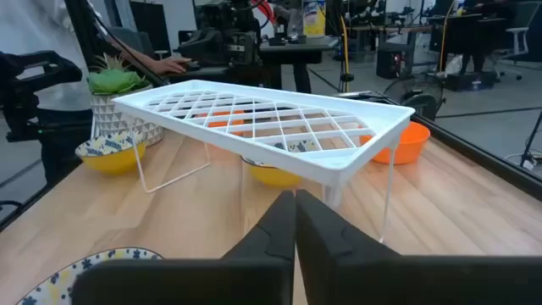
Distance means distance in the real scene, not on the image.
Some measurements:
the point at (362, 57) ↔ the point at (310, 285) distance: 6.30 metres
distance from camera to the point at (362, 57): 5.71 metres
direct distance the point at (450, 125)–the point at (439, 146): 2.82 metres
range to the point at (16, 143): 0.75 metres
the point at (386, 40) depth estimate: 4.90 metres
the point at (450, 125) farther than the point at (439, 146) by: 2.32 metres
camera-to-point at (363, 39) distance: 5.62 metres
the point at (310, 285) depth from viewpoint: 0.08 metres
